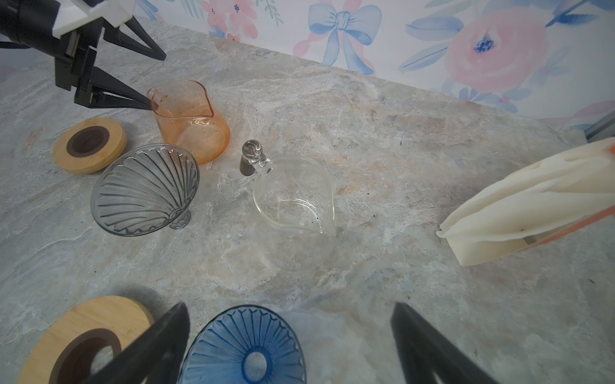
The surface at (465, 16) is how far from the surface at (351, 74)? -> 197 mm
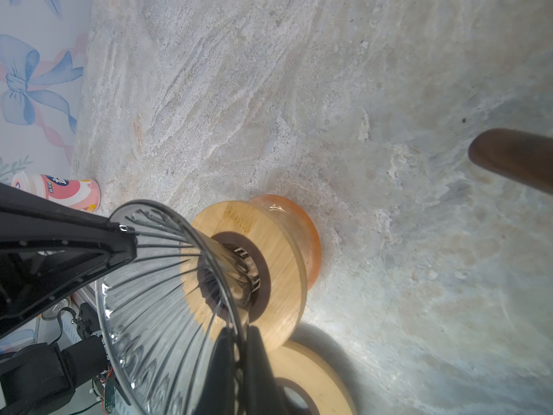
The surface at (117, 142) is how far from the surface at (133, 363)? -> 350 mm
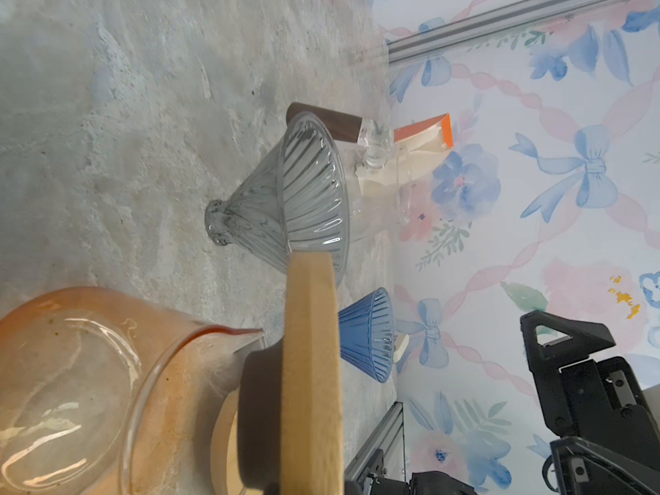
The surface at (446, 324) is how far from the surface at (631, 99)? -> 501 mm
